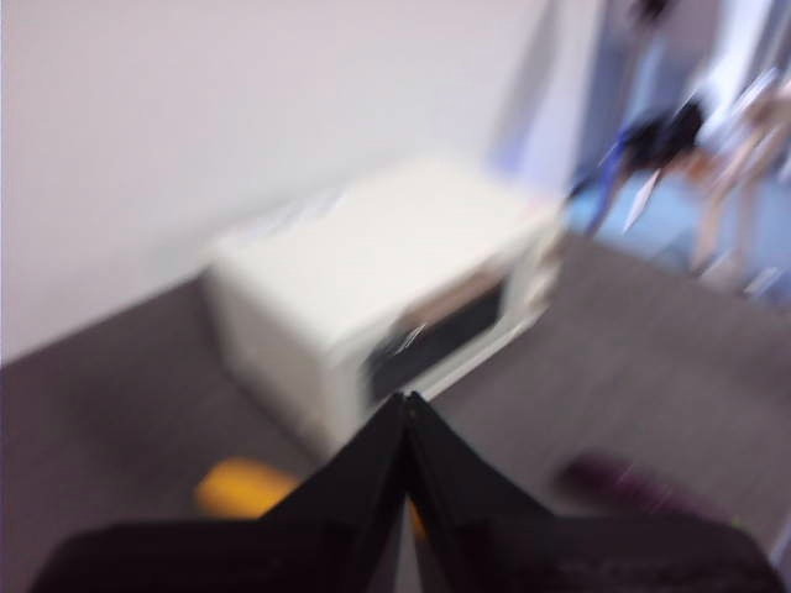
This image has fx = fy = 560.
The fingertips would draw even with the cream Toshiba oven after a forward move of 0.385 m.
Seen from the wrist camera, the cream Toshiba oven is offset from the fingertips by 0.024 m left.
